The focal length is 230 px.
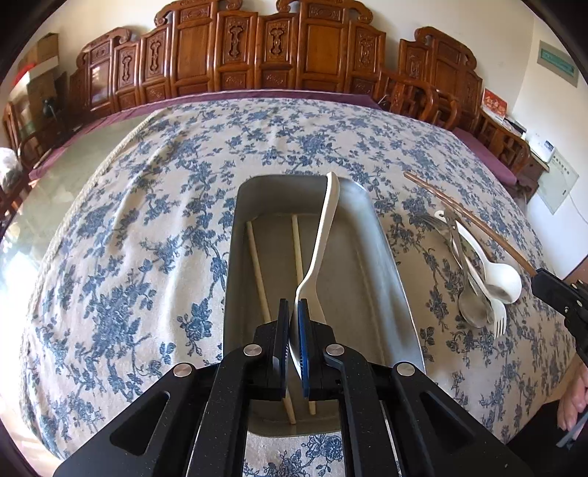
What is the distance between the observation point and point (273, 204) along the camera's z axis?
23.5cm

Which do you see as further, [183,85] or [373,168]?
[183,85]

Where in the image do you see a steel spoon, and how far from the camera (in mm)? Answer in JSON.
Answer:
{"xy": [470, 305], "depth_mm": 196}

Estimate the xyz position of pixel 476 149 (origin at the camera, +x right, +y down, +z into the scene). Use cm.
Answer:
(94.0, -51.8, 79.3)

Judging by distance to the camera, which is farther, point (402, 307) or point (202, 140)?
point (202, 140)

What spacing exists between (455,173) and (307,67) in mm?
1003

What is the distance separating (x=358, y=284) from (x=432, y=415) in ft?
0.53

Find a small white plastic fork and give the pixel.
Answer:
(499, 319)

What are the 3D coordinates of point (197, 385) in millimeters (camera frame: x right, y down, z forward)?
(-34, 48, 65)

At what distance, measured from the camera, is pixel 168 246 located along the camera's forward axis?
0.713ft

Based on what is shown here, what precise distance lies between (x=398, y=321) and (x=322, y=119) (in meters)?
0.46

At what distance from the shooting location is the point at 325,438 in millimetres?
125

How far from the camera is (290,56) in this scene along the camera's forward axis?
0.86 m

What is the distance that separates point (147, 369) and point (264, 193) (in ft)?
0.65

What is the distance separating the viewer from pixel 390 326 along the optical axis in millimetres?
165

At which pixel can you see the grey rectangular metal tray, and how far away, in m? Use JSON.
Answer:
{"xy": [390, 279], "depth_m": 0.164}

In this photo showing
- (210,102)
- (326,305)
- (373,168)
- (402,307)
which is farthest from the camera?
(210,102)

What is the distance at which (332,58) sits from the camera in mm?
875

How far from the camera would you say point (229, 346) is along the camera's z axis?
0.420ft

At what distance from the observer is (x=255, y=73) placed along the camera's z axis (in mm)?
921

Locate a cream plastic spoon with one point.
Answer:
[319,250]
